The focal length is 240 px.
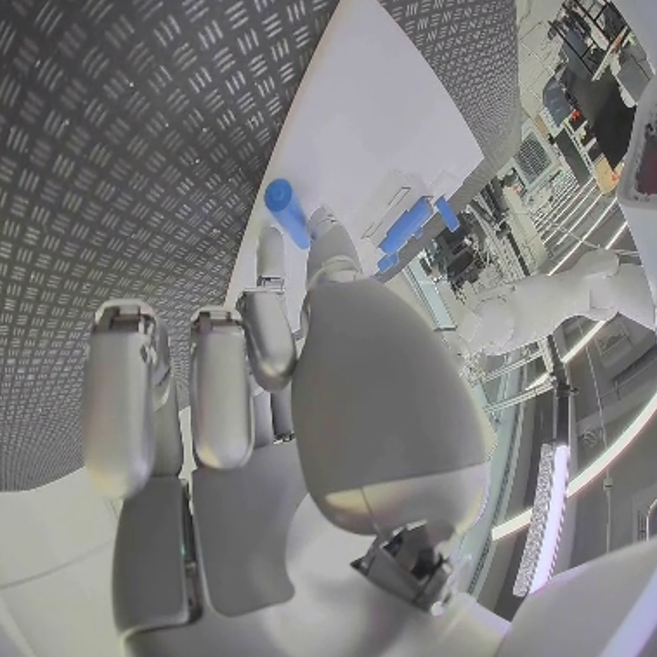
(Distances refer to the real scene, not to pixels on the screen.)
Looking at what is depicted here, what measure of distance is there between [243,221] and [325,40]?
0.086m

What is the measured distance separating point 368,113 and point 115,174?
121 mm

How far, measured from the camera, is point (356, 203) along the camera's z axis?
17.6 cm

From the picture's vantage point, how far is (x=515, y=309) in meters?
0.394

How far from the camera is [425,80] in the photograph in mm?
102

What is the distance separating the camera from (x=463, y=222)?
5.169 feet

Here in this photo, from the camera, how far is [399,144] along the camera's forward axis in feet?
0.468

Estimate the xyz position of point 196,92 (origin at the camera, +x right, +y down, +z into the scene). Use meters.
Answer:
(-0.042, -0.060, 0.052)

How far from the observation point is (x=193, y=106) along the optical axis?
5.5cm

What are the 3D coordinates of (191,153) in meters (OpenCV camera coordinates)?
(-0.052, -0.053, 0.068)

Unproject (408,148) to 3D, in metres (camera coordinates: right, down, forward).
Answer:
(0.064, -0.109, 0.153)

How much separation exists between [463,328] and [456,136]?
345mm

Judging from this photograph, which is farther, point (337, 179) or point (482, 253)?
point (482, 253)

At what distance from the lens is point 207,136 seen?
0.221ft

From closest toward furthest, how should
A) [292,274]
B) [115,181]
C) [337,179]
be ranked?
[115,181] < [337,179] < [292,274]

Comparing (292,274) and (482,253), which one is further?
(482,253)

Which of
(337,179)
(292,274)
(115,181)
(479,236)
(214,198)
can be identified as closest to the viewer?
(115,181)

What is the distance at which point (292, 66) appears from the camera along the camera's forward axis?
0.064m

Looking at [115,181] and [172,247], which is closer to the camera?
[115,181]

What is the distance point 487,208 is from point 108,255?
100.5cm

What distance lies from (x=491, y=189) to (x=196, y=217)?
3.032 feet

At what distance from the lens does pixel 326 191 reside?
0.141 meters

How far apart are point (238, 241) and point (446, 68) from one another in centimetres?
16.2
